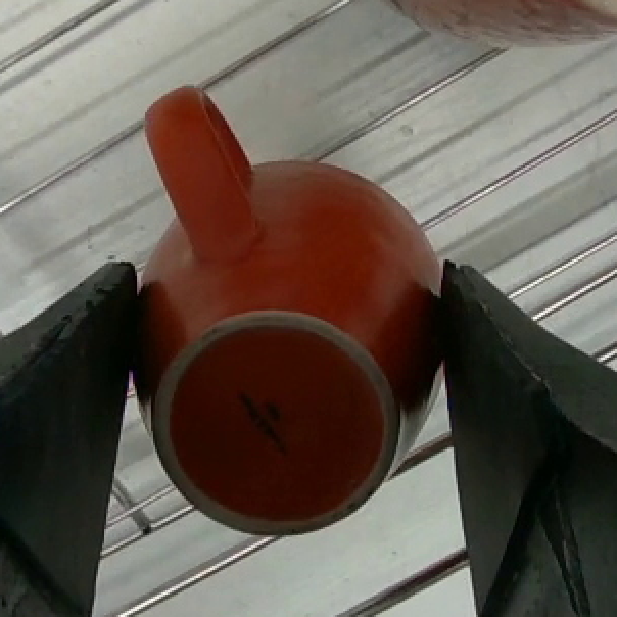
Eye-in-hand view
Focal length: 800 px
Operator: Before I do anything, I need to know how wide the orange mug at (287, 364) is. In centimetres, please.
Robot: 5.0 cm
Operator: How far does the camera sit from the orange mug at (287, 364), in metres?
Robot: 0.119 m
